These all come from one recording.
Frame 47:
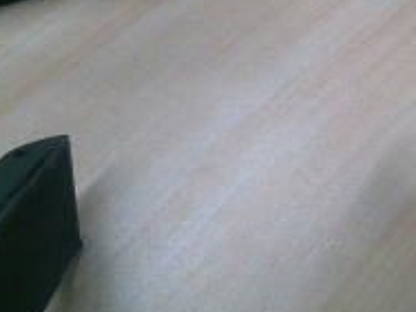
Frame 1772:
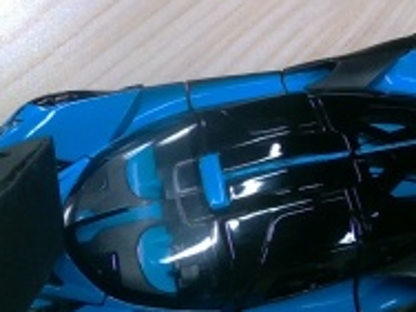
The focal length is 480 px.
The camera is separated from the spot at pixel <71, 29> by 15.4 cm.
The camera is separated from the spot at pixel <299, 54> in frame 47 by 12.5 cm.
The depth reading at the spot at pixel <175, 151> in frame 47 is 11.2 cm.
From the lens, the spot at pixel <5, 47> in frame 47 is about 12.6 cm away.
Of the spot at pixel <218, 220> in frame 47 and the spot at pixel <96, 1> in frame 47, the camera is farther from the spot at pixel <96, 1> in frame 47.
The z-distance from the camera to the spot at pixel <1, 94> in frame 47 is 12.0 cm.
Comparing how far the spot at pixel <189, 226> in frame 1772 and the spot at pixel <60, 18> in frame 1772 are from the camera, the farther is the spot at pixel <60, 18> in frame 1772.
